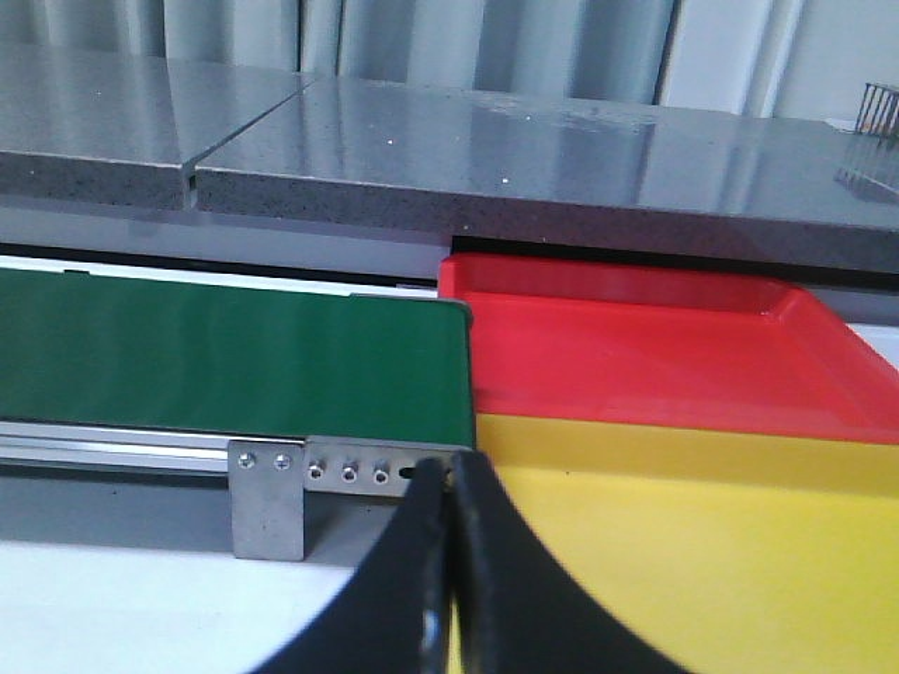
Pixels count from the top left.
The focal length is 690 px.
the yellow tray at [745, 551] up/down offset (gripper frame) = Down 167 millimeters.
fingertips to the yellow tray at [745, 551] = 300 millimeters.
